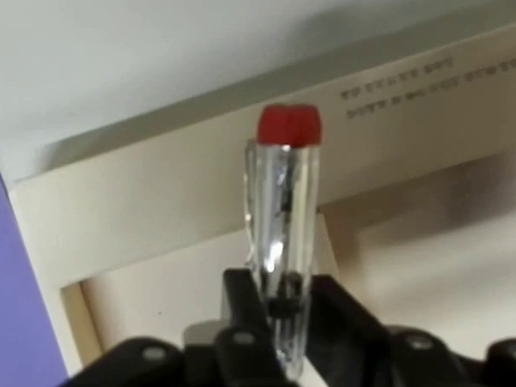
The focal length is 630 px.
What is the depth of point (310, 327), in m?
0.161
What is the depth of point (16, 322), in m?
0.231
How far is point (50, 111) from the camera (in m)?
0.219
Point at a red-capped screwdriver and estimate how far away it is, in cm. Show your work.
Position in the image: (286, 214)
Endpoints: (248, 238), (314, 242)
Size in pixels = √((314 - 248)² + (242 - 238)²) = 66 px
Actual size ≈ 1.6 cm
Distance = focal length × actual size / size in pixels = 630 × 1.6 / 66 = 15.3 cm
